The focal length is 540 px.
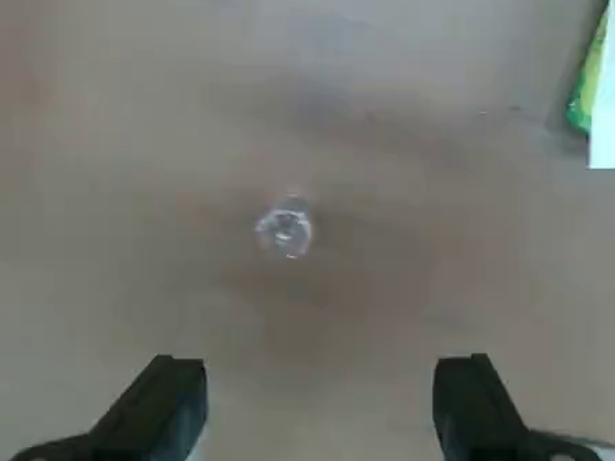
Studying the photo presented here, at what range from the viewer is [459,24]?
380mm

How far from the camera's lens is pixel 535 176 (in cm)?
41.2

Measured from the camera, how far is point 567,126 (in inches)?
15.57

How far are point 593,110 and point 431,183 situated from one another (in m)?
0.132

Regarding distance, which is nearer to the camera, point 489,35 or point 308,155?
point 489,35

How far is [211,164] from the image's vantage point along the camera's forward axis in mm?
439

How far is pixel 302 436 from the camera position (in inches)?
20.52

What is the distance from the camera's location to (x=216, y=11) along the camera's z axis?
1.306ft

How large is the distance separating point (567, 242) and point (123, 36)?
38.9 cm

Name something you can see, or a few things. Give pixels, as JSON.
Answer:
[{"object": "tiny clear glass beaker", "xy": [286, 229]}]

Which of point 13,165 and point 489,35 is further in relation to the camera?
point 13,165

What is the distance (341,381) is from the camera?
0.496 metres

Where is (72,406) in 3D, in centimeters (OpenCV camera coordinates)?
(-22.0, 16.5, 53.7)

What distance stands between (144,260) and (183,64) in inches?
6.74

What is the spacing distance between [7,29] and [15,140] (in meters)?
0.086

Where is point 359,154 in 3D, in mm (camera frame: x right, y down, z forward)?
(42, -61, 422)

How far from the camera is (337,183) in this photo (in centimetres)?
43.2

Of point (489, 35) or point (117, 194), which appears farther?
point (117, 194)
